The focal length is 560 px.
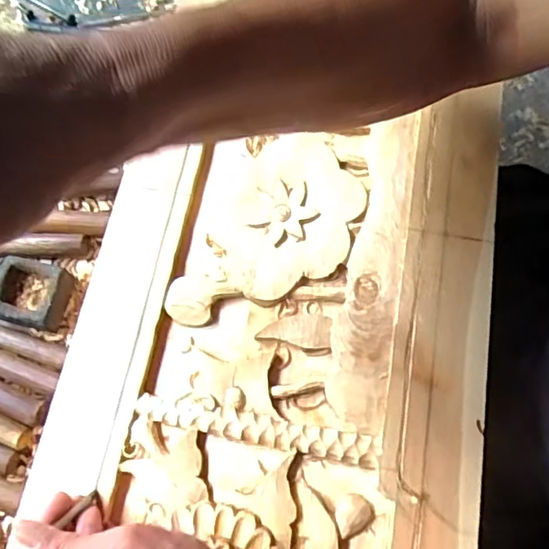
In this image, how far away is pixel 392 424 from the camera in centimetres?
33.5

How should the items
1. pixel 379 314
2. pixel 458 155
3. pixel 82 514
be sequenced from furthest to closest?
pixel 458 155 > pixel 379 314 > pixel 82 514

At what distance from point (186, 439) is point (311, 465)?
0.246 ft

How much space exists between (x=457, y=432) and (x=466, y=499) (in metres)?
0.04

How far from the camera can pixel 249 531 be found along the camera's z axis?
320 millimetres

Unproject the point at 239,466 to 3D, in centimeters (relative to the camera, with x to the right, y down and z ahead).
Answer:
(-2.1, 11.4, 34.0)

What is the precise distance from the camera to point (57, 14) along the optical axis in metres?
0.50

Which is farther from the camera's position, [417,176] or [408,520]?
[417,176]

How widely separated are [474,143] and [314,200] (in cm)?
12.3

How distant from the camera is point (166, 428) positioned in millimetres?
344

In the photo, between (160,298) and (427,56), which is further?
(160,298)

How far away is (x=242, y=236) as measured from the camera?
0.38 meters

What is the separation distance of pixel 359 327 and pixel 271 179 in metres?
0.12

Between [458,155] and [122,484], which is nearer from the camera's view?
[122,484]

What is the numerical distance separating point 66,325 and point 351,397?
21.7 cm

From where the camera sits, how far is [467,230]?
1.216 ft

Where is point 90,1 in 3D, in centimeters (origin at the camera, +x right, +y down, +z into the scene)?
(-16.9, -25.1, 49.9)

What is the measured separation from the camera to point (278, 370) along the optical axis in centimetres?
35.2

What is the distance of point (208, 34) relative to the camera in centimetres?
17.8

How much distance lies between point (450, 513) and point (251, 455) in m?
0.12

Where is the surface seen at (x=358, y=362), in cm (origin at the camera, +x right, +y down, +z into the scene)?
(5.1, 5.3, 34.6)

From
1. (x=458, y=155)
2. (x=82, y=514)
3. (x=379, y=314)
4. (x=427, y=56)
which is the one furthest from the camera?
(x=458, y=155)

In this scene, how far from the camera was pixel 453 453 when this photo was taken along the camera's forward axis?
328 millimetres
